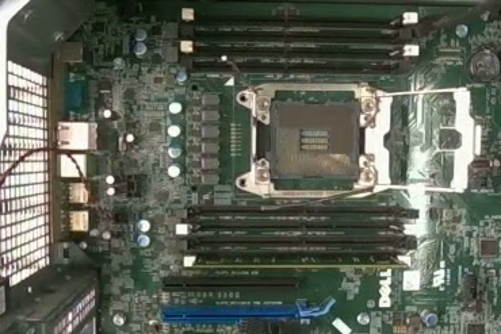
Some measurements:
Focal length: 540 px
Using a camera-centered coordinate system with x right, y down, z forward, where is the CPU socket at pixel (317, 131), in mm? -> 48, -31, 352
